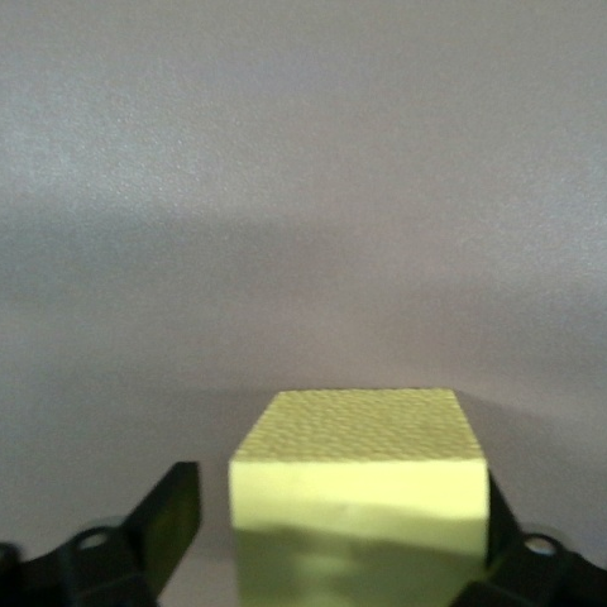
**How much higher or lower than the tool line is the yellow block at pixel (355, 476), as seen by the wrist camera?**
Shift 32 millimeters up to line up.

